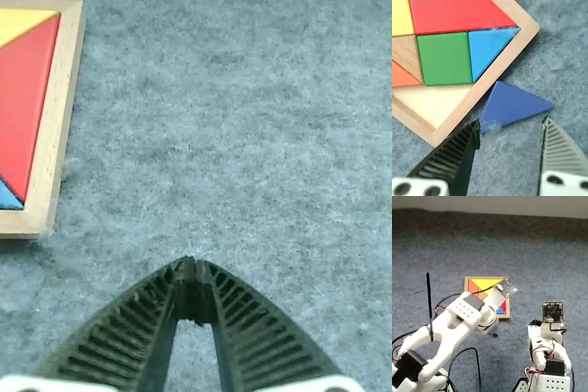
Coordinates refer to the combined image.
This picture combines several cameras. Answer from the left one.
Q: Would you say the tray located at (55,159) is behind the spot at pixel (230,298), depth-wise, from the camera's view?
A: yes
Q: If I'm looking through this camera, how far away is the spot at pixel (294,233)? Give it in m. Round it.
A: 0.16 m
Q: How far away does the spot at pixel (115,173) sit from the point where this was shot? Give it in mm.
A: 173 mm
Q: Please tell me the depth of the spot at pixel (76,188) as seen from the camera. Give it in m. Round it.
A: 0.17 m
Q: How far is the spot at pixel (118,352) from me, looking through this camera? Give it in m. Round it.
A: 0.09 m
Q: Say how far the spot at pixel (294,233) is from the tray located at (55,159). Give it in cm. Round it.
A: 10 cm
